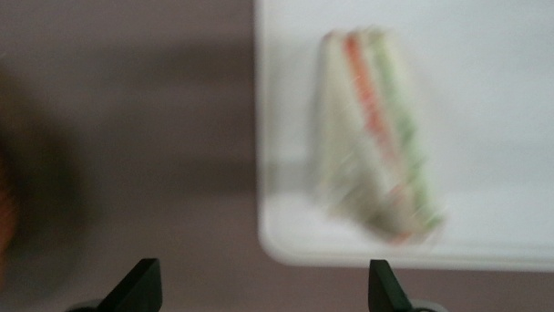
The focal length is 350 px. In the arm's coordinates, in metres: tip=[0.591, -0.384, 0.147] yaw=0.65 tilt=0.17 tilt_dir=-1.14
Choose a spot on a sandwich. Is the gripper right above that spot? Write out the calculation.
Sandwich: pixel (374, 137)
Going straight down, the gripper lands at: (284, 157)
Offset right in the picture ≈ 0.060 m
Offset up in the picture ≈ 0.038 m
Picture right, in the arm's axes = (cos(yaw), sin(yaw)) = (cos(0.65), sin(0.65)) = (0.796, 0.605)
Picture up, in the arm's axes = (-sin(yaw), cos(yaw)) = (-0.605, 0.796)
Move = offset right × picture right + offset up × picture up = 0.060 × (0.796, 0.605) + 0.038 × (-0.605, 0.796) = (0.025, 0.067) m
Goal = tip + move = (0.591, -0.384) + (0.025, 0.067) = (0.616, -0.317) m
Distance to move = √(0.025² + 0.067²) = 0.072 m
Lined up (within 0.02 m)? 0.072 ≥ 0.02, so no
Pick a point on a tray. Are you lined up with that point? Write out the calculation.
Tray: pixel (510, 36)
Going straight down, the gripper lands at: (284, 157)
Offset right in the picture ≈ 0.170 m
Offset up in the picture ≈ 0.094 m
Picture right, in the arm's axes = (cos(yaw), sin(yaw)) = (cos(0.65), sin(0.65)) = (0.796, 0.605)
Picture up, in the arm's axes = (-sin(yaw), cos(yaw)) = (-0.605, 0.796)
Move = offset right × picture right + offset up × picture up = 0.170 × (0.796, 0.605) + 0.094 × (-0.605, 0.796) = (0.078, 0.178) m
Goal = tip + move = (0.591, -0.384) + (0.078, 0.178) = (0.669, -0.206) m
Distance to move = √(0.078² + 0.178²) = 0.194 m
Lined up (within 0.02 m)? 0.194 ≥ 0.02, so no
